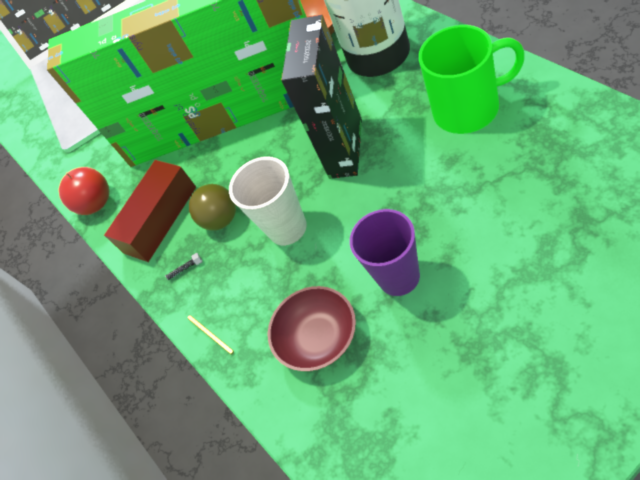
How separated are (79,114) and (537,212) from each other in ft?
2.256

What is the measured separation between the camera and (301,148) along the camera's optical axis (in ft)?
2.855

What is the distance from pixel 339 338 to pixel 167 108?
0.386m

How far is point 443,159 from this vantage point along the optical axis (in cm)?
79.3

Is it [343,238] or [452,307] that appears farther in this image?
[343,238]

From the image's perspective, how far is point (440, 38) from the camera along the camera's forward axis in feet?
2.550

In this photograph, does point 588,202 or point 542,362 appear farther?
point 588,202

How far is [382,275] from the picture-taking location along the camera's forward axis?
0.668 m

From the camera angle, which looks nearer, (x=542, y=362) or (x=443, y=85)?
(x=542, y=362)

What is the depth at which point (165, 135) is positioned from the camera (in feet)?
2.992

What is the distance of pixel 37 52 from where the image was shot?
1.130 metres

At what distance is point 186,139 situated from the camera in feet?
3.034

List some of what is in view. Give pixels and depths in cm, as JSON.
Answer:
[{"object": "bowl", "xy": [311, 328], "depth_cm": 72.4}, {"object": "cup", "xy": [261, 189], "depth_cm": 78.3}]

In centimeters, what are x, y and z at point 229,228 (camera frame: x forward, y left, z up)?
(83.6, 11.1, 1.4)

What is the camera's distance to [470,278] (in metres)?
0.703

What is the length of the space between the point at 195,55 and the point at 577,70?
1.199 metres

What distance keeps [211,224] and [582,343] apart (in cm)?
42.7

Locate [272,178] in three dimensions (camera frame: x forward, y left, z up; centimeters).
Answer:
(77.4, 5.4, 7.0)
